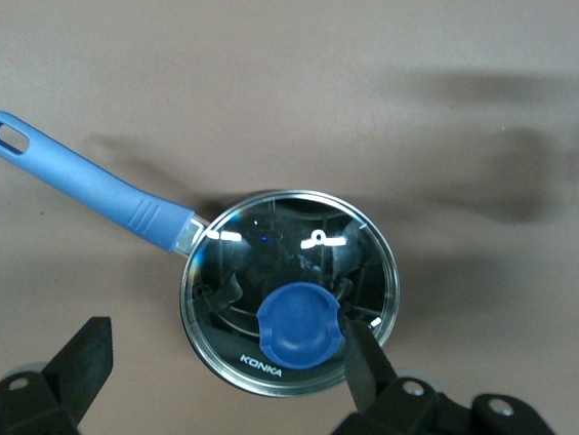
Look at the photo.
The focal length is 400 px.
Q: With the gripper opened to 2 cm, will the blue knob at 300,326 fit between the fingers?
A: no
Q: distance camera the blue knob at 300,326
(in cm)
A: 27.0 cm
